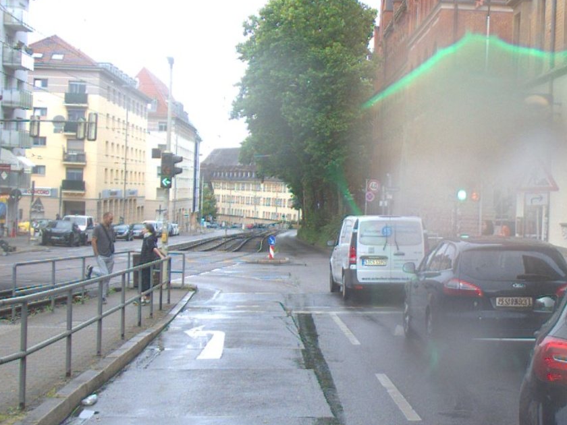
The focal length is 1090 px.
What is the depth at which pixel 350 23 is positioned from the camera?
259ft

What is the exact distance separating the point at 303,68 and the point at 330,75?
3.32 meters

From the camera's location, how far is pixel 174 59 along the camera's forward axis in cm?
2617

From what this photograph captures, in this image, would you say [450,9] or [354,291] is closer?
[354,291]

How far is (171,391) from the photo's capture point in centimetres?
1052

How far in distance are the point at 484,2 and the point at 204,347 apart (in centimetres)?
4090

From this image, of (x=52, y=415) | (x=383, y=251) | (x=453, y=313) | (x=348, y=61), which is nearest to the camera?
(x=52, y=415)

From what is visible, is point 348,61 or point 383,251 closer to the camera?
point 383,251

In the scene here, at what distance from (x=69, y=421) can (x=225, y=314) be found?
38.3ft

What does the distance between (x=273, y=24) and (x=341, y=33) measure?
16.8 ft

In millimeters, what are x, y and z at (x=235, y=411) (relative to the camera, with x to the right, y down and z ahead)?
(-403, 1635, 9406)

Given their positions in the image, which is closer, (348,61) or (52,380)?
(52,380)

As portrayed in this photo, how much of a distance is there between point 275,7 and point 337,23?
515cm

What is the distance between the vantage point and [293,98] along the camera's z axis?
251 ft

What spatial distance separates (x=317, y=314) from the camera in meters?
20.3

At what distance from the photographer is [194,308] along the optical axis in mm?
21970

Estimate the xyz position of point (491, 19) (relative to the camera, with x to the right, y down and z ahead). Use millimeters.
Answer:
(10163, -8966, 52736)

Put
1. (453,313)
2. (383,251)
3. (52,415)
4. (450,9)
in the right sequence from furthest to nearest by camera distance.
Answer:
1. (450,9)
2. (383,251)
3. (453,313)
4. (52,415)

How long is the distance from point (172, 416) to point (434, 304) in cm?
410

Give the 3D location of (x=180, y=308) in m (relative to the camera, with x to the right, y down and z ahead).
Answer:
(-1.99, 1.79, 21.43)

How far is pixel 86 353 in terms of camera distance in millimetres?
13427

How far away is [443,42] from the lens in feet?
173

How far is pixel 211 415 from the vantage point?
30.6 ft
